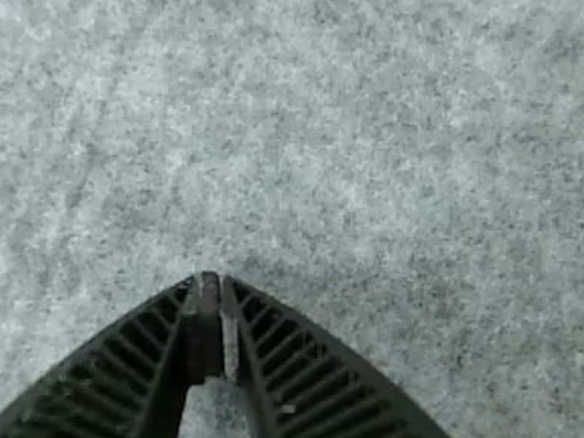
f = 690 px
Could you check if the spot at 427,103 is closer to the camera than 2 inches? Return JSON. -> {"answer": false}
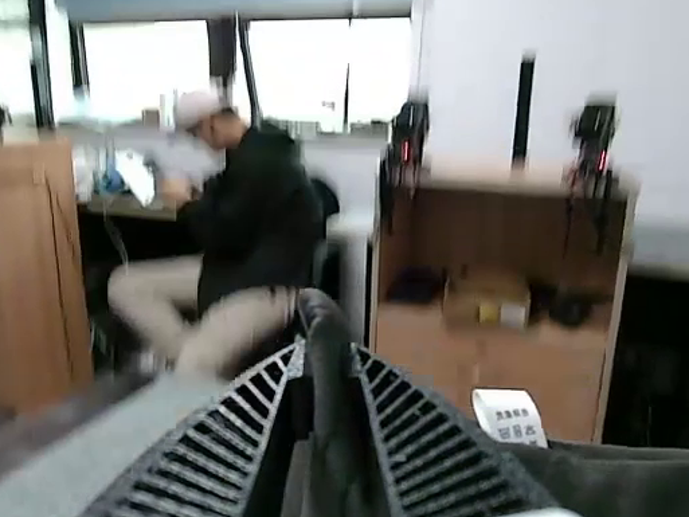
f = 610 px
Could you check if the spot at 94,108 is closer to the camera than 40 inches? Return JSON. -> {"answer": false}
